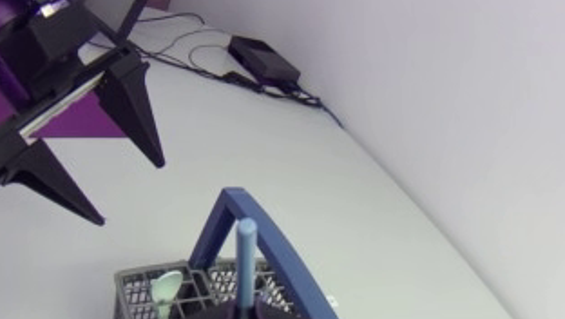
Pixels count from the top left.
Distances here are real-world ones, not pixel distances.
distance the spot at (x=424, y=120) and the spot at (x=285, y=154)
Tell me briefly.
~31.8 cm
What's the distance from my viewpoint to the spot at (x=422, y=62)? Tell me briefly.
86.5 cm, roughly.
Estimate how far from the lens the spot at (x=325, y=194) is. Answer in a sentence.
It's roughly 74.3 cm from the lens.
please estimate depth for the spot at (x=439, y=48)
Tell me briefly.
Roughly 82.6 cm.
